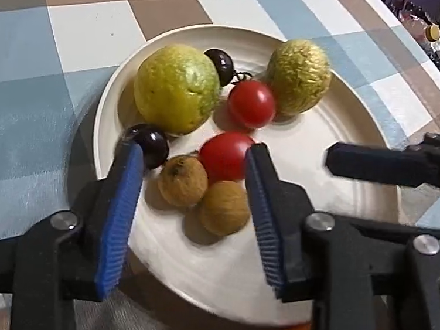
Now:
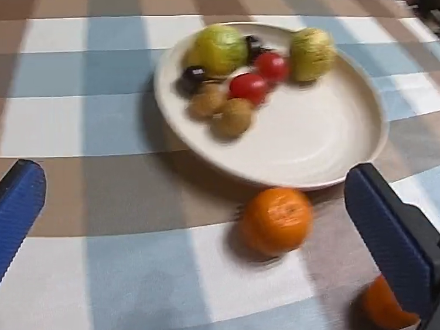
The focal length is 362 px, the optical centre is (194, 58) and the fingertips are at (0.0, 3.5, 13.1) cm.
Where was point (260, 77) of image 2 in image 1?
[246, 131]
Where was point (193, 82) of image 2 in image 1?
[152, 153]
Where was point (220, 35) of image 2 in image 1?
[186, 68]
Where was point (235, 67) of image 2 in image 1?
[207, 118]
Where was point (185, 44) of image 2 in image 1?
[128, 75]
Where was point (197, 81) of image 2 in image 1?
[159, 152]
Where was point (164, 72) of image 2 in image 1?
[97, 126]
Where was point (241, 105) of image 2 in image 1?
[232, 192]
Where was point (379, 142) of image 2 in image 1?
[398, 213]
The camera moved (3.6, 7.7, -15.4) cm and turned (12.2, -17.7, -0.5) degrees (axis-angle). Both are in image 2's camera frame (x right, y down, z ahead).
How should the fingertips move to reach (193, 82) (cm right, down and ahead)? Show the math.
In image 1: (152, 153)
Lens distortion: small
Corrected for the turn = (152, 153) rotated by (-12.2, 17.7, 0.5) degrees = (265, 244)
Disparity in y = 244 - 82 = 162 px
Pixels from centre = 244 - 58 = 186 px
Depth = (focal length * move down - pixels from centre * move ahead) / disparity = (362 * 7.7 - 186 * (-15.4)) / 162 = (2787.4 - (-2864.4)) / 162 = 5651.8 / 162 = 34.9 cm
Right of the camera = (x - centre x) * depth / focal length = (193 - 194) * 34.9 / 362 = -0.1 cm
Down from the camera = (y - centre y) * depth / focal length = (82 - 58) * 34.9 / 362 = 2.3 cm
Offset = (right, down, depth) - fingertips = (-0.1, 2.3, 34.9) - (0.0, 3.5, 13.1) = (-0.1, -1.2, 21.8) cm
Would closing now pinch that exact spot? no
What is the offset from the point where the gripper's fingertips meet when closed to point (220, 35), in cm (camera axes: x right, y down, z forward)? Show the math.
In image 1: (186, 68)
Lens distortion: small
Corrected for the turn = (186, 68) rotated by (-12.2, 17.7, 0.5) degrees = (302, 150)
Disparity in y = 150 - 35 = 115 px
Pixels from centre = 150 - 58 = 92 px
Depth = (focal length * move down - pixels from centre * move ahead) / disparity = (362 * 7.7 - 92 * (-15.4)) / 115 = (2787.4 - (-1416.8)) / 115 = 4204.2 / 115 = 36.6 cm
Right of the camera = (x - centre x) * depth / focal length = (220 - 194) * 36.6 / 362 = 2.6 cm
Down from the camera = (y - centre y) * depth / focal length = (35 - 58) * 36.6 / 362 = -2.3 cm
Offset = (right, down, depth) - fingertips = (2.6, -2.3, 36.6) - (0.0, 3.5, 13.1) = (2.6, -5.8, 23.5) cm
Would closing now pinch that exact spot? no
